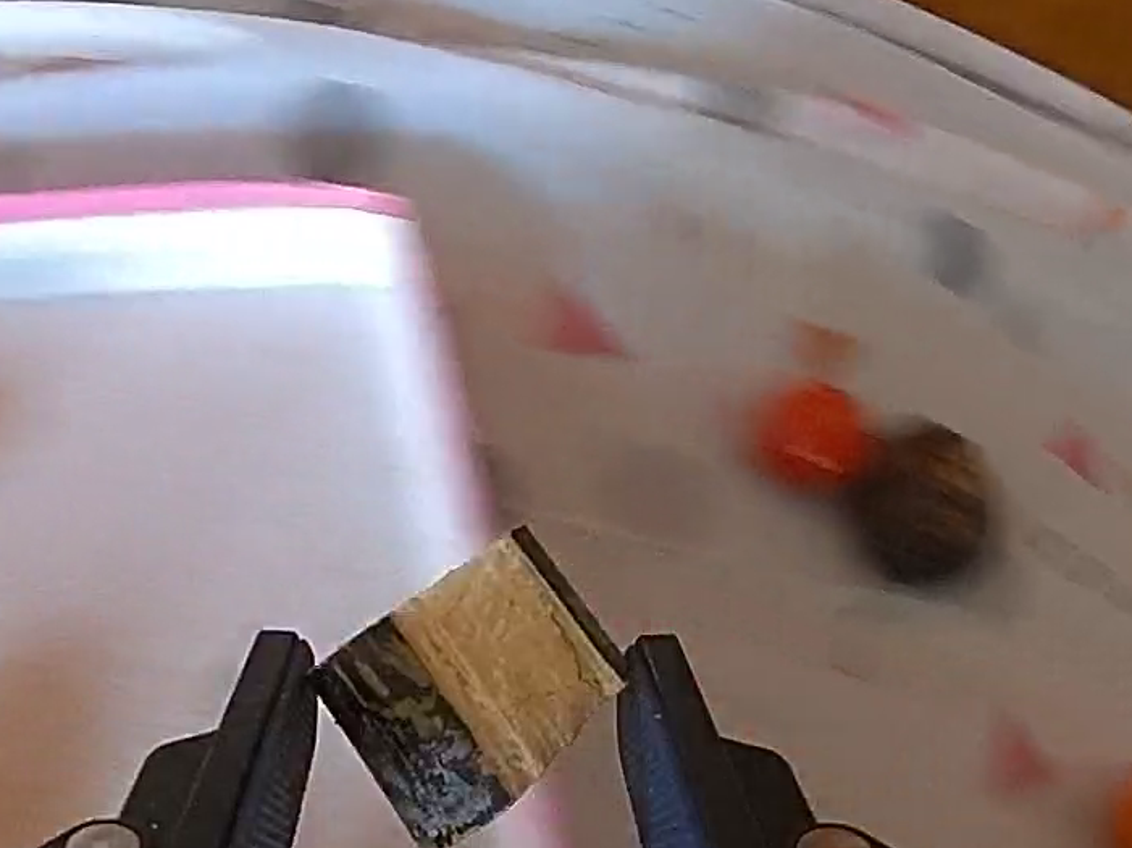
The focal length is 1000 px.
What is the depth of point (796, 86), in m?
0.351
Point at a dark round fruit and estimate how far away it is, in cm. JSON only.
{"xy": [927, 503], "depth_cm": 23.2}
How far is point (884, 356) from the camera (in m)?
0.293
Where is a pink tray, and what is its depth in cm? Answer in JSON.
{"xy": [425, 341], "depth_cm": 21.4}
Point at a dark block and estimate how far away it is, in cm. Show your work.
Pixel: (467, 705)
Endpoints: (367, 768), (590, 613)
Size in pixels = √((590 - 367)² + (768 - 613)²) = 272 px
Real size ≈ 3.0 cm
Depth = focal length × real size / size in pixels = 1000 × 3.0 / 272 = 11.0 cm
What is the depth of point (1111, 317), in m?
0.326
